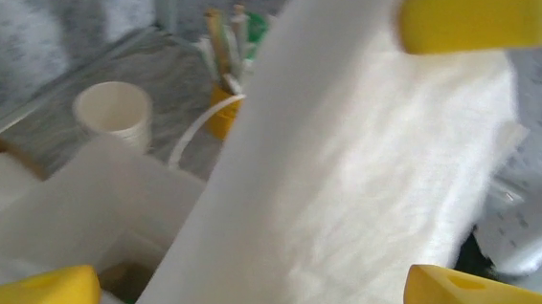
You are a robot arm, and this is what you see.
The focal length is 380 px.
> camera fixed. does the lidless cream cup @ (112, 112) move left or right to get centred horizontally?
Right.
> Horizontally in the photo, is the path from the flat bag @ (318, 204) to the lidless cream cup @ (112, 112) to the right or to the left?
Left.
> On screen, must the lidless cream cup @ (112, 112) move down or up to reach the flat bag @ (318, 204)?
Down.
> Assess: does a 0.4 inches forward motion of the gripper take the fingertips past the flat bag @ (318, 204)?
No.
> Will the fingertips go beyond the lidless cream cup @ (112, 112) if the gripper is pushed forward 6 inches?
No.
